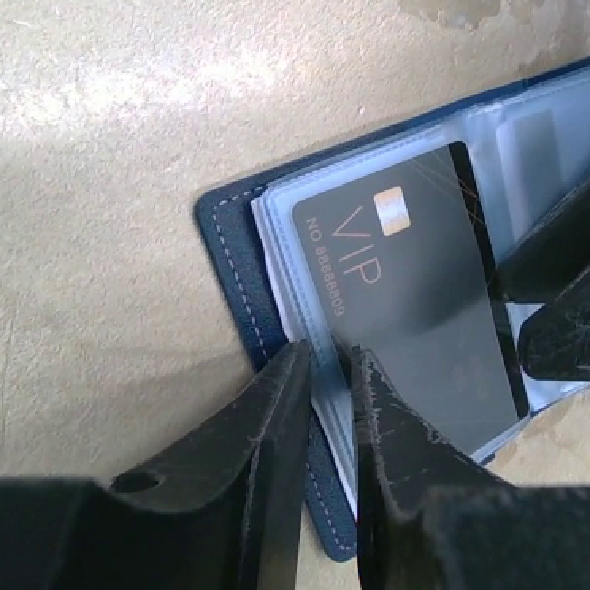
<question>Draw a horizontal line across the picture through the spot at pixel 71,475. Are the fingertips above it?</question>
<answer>yes</answer>
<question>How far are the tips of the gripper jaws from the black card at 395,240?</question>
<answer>0.04 meters</answer>
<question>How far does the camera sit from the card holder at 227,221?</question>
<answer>0.14 meters</answer>
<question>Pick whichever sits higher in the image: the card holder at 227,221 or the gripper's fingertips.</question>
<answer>the card holder at 227,221</answer>
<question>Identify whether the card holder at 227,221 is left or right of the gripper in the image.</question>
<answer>left</answer>
